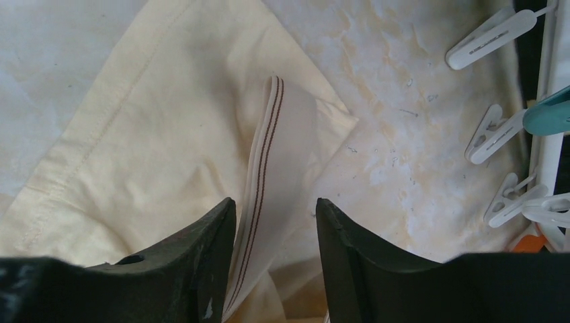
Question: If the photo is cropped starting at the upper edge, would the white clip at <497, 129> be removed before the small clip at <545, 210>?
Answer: yes

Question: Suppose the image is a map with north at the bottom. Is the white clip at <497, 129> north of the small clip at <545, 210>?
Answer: no

